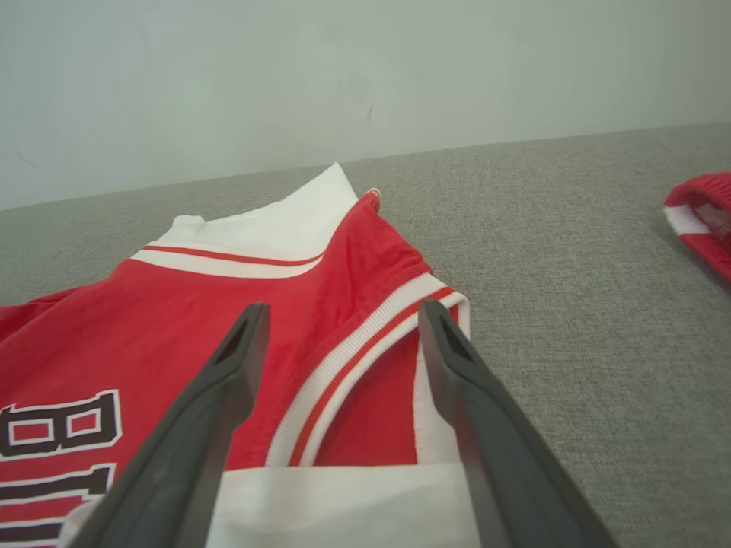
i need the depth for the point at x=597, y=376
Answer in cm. Approximately 13.0 cm.
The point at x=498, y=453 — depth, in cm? 6.4 cm.
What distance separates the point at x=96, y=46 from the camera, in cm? Depth: 42.8 cm.
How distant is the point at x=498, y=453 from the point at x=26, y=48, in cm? Roughly 66.3 cm.
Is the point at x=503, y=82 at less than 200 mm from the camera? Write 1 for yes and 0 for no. 0
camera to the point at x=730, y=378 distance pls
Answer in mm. I'd estimate 122 mm.
